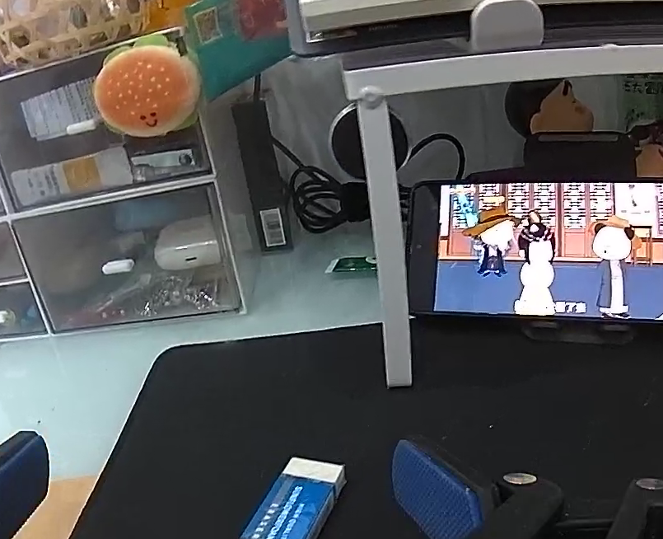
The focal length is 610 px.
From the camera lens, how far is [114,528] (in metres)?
0.225

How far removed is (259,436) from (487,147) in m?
0.328

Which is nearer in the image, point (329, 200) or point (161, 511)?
point (161, 511)

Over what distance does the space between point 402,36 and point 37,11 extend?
0.201 meters

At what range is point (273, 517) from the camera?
21.1 cm

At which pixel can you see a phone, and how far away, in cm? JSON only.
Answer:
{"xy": [554, 250], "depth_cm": 30.5}

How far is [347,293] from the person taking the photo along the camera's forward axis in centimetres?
39.6

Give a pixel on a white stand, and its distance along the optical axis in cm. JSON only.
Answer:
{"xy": [387, 221], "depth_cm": 25.5}

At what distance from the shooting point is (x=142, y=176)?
0.359 m

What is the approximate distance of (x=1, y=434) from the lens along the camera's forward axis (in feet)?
0.982

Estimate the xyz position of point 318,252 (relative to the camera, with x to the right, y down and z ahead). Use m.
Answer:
(-0.010, -0.013, 0.464)

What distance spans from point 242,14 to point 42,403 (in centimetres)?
25.1

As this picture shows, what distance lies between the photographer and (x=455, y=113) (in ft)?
1.623

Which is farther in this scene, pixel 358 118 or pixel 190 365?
pixel 190 365

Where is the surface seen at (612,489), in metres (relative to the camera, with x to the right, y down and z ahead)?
(0.112, 0.082, 0.209)

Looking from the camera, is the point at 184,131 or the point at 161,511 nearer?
the point at 161,511

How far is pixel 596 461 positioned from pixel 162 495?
18.3cm

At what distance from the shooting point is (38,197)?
14.24 inches

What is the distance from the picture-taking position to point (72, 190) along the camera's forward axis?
1.183ft
